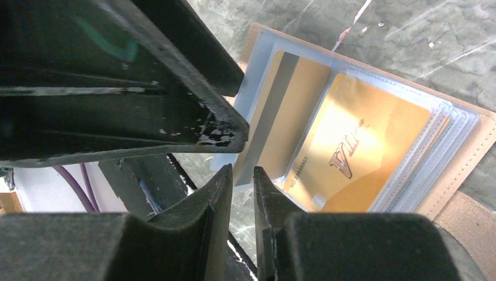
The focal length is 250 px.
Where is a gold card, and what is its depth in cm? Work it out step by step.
Position in the image: (367, 126)
Edge pixels: (309, 131), (393, 172)
Size in pixels = √((393 - 309)² + (172 - 131)²) = 93 px
Actual size ≈ 5.2 cm
Distance from the camera = focal length · actual size / size in pixels = 250 · 5.2 / 93 = 14.0 cm
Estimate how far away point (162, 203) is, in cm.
29.0
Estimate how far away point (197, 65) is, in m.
0.139
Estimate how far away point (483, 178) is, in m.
0.127
